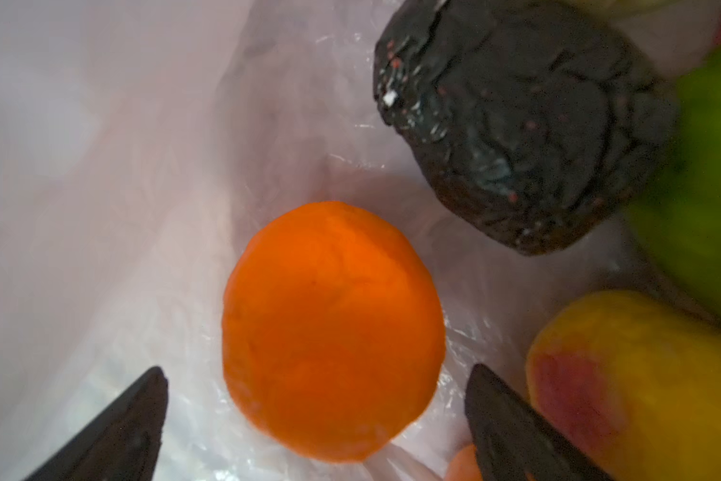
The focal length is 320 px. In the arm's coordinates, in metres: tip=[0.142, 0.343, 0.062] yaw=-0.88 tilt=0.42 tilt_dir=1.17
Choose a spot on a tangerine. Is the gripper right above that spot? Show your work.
Tangerine: at (332, 331)
Going straight down, the gripper lands at: (319, 383)
Error right in the image ~ 0.005 m
Error up in the image ~ 0.017 m
Image right, in the arm's axes = (cos(yaw), sin(yaw)) = (cos(-0.88), sin(-0.88)) = (0.637, -0.771)
Image up, in the arm's axes = (-sin(yaw), cos(yaw)) = (0.771, 0.637)
Move = error right * image right + error up * image up = 0.005 * (0.637, -0.771) + 0.017 * (0.771, 0.637) = (0.016, 0.007) m
New position = tip + move = (0.142, 0.343) + (0.016, 0.007) = (0.158, 0.350) m
Length of the move = sqrt(0.016**2 + 0.007**2) = 0.017 m
Lined up (within 0.02 m)? 0.017 < 0.02, so yes
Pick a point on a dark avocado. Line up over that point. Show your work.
Dark avocado: at (520, 113)
Going straight down, the gripper lands at: (319, 383)
Error right in the image ~ 0.047 m
Error up in the image ~ 0.070 m
Image right, in the arm's axes = (cos(yaw), sin(yaw)) = (cos(-0.88), sin(-0.88)) = (0.637, -0.771)
Image up, in the arm's axes = (-sin(yaw), cos(yaw)) = (0.771, 0.637)
Move = error right * image right + error up * image up = 0.047 * (0.637, -0.771) + 0.070 * (0.771, 0.637) = (0.084, 0.008) m
New position = tip + move = (0.142, 0.343) + (0.084, 0.008) = (0.226, 0.351) m
Length of the move = sqrt(0.084**2 + 0.008**2) = 0.084 m
Lined up before the move (within 0.02 m)? 0.084 >= 0.02, so no
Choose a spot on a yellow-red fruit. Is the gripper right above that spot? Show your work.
Yellow-red fruit: at (660, 391)
Going straight down, the gripper lands at: (319, 383)
Error right in the image ~ 0.082 m
Error up in the image ~ 0.011 m, ignoring height (the point only appears below the landing spot because of the viewpoint)
Image right, in the arm's axes = (cos(yaw), sin(yaw)) = (cos(-0.88), sin(-0.88)) = (0.637, -0.771)
Image up, in the arm's axes = (-sin(yaw), cos(yaw)) = (0.771, 0.637)
Move = error right * image right + error up * image up = 0.082 * (0.637, -0.771) + 0.011 * (0.771, 0.637) = (0.061, -0.056) m
New position = tip + move = (0.142, 0.343) + (0.061, -0.056) = (0.203, 0.287) m
Length of the move = sqrt(0.061**2 + (-0.056)**2) = 0.083 m
Lined up (within 0.02 m)? 0.083 >= 0.02, so no
